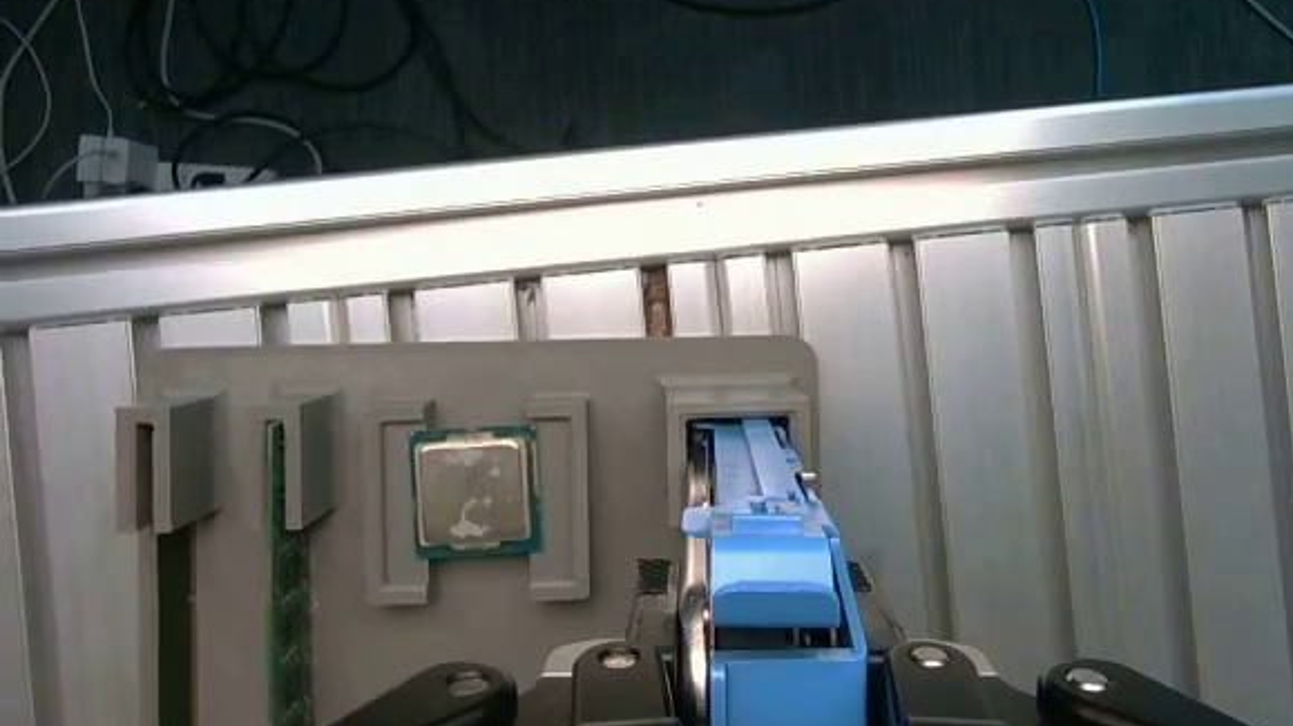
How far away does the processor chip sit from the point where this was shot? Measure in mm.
257
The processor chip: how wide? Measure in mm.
35
